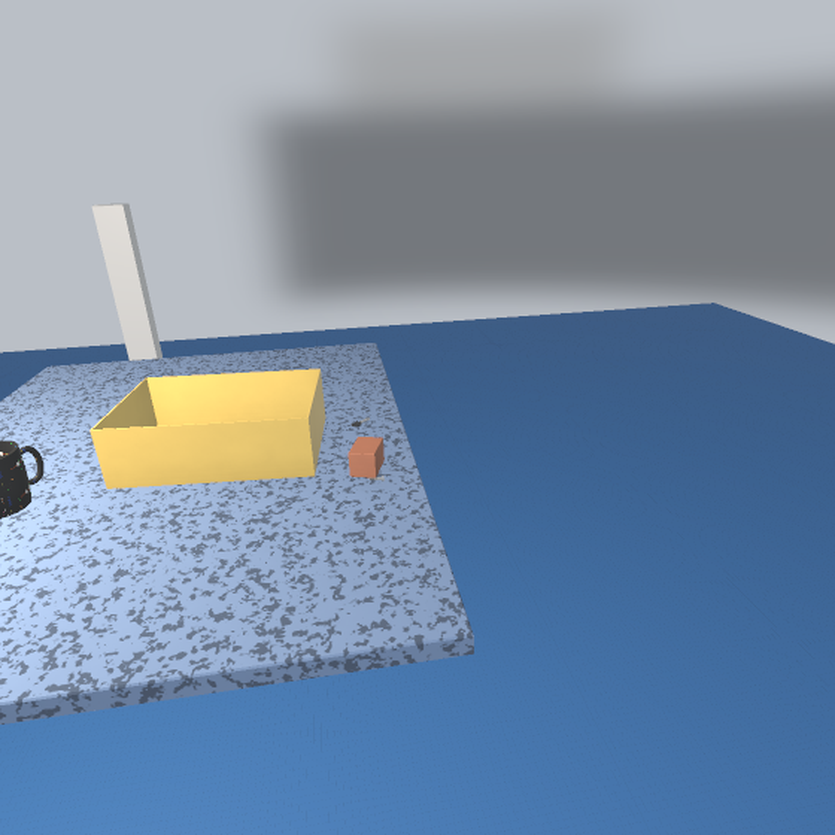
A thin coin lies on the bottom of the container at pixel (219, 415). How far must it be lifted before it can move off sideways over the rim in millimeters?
106

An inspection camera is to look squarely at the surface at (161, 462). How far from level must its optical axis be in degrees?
0

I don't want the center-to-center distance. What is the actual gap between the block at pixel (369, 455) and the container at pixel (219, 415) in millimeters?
61

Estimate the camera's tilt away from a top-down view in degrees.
66

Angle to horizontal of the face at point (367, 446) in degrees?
1

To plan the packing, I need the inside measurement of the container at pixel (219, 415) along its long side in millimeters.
341

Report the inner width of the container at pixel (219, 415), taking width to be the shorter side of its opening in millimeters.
243

